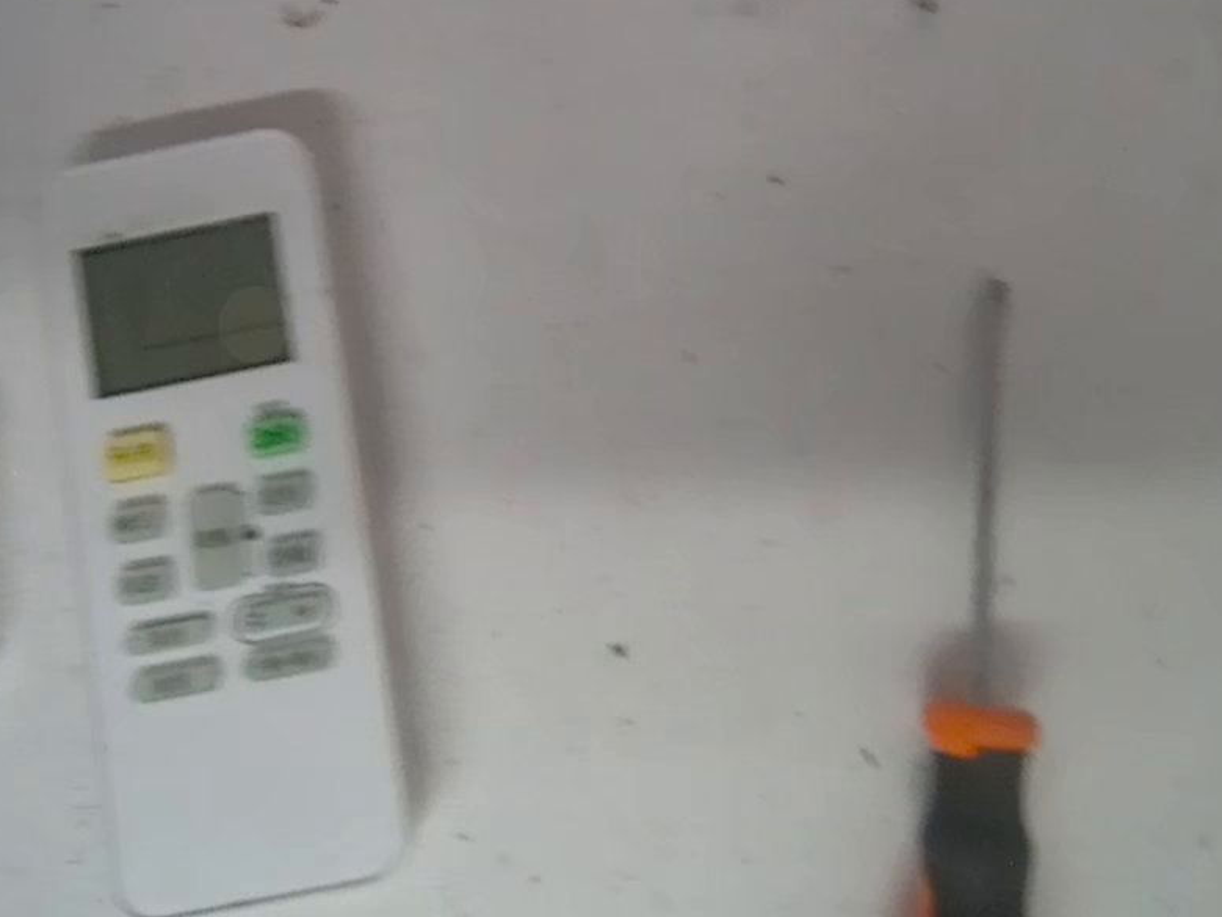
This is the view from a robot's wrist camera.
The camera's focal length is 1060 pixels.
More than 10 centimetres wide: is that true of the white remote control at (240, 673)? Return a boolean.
false
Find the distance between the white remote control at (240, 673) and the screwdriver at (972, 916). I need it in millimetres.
134 millimetres
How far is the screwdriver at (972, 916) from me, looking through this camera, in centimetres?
18.4 centimetres
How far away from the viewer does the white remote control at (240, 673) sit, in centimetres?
18.8 centimetres
